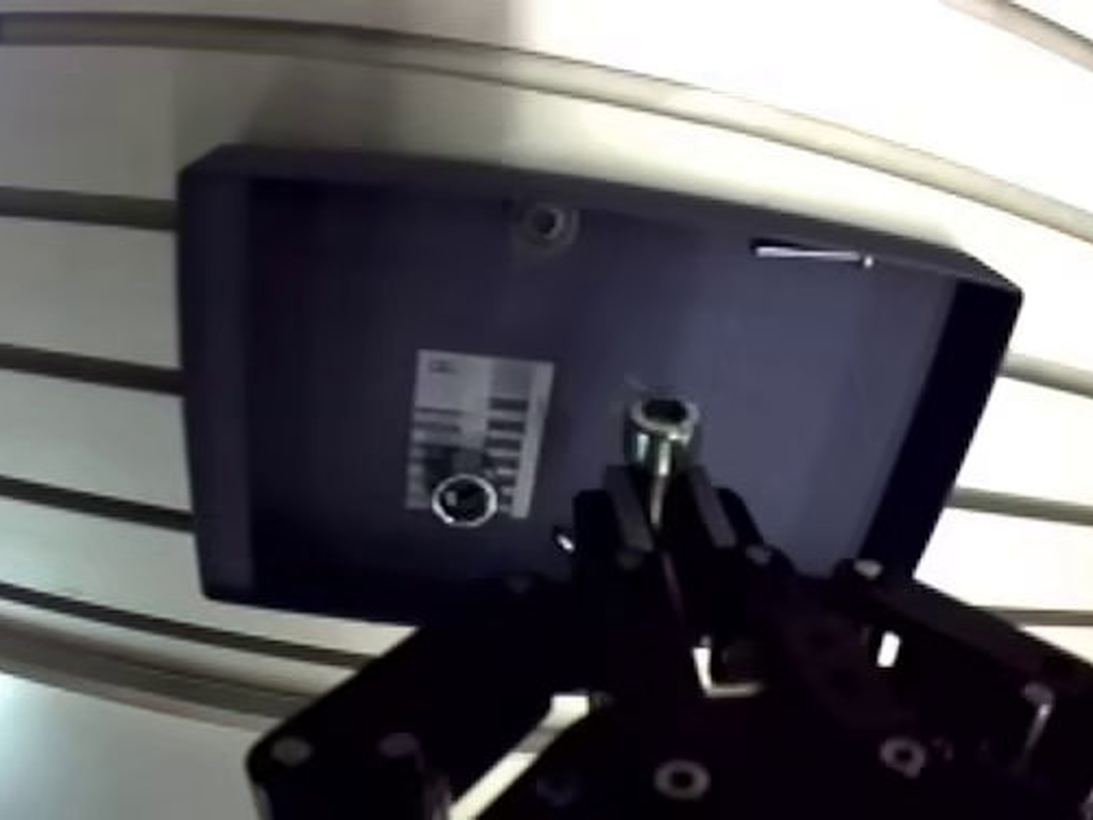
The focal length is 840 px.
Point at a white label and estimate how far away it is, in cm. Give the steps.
Pixel: (478, 426)
Endpoints: (412, 427), (539, 441)
Apparent size = √((539 - 412)² + (441 - 427)²) = 128 px
Physical size ≈ 3.6 cm
Depth = focal length · physical size / apparent size = 840 · 3.6 / 128 = 23.6 cm
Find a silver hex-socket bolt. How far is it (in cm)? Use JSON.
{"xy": [659, 430], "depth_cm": 15.9}
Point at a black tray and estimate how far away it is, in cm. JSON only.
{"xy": [330, 328], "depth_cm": 21.7}
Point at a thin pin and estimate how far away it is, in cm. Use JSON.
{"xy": [779, 251], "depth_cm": 20.5}
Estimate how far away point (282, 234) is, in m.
0.20
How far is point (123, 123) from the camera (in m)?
0.19
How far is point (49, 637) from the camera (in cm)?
28.3
